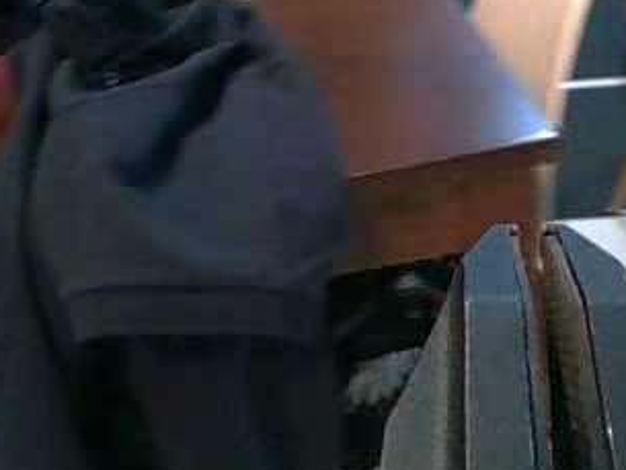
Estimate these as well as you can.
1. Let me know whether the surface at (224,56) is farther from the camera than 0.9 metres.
nope
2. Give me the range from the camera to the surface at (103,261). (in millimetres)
360
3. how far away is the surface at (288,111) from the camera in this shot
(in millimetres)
431
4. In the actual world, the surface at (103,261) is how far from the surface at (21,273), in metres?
0.049
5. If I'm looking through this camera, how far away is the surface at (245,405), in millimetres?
450
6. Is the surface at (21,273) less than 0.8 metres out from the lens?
yep
